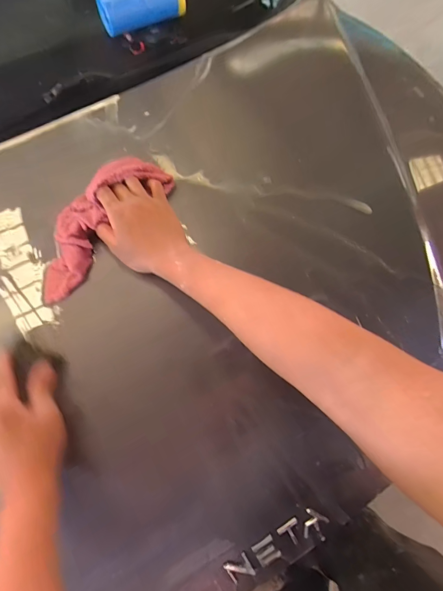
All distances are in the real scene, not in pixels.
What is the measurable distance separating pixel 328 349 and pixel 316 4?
0.831 meters

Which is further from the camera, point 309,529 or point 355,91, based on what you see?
point 355,91

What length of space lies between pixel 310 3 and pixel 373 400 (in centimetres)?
89.4

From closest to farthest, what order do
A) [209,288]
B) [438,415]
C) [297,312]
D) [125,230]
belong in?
[438,415] < [297,312] < [209,288] < [125,230]

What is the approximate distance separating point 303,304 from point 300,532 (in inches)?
13.59

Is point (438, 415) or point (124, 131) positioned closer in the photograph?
point (438, 415)

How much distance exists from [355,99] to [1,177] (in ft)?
2.211

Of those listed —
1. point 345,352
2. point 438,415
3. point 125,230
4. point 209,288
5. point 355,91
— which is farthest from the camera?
point 355,91

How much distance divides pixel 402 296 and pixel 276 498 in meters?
0.338

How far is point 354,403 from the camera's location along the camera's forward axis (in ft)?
0.886

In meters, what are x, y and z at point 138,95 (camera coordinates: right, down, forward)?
(-0.155, -0.373, 0.597)

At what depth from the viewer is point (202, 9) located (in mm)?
840

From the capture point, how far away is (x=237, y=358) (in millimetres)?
430

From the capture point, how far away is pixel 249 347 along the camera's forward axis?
0.365m

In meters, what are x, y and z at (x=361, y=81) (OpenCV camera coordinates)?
(0.262, -0.401, 0.601)

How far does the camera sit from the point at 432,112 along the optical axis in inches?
29.69

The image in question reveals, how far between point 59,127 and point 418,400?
2.142 feet

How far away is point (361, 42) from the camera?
86.5 cm

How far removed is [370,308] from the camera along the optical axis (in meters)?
0.468

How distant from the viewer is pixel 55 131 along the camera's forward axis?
0.559 metres

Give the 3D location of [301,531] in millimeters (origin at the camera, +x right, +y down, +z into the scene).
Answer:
(109, 323, 438)

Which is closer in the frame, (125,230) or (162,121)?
(125,230)

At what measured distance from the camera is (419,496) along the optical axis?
0.231 m
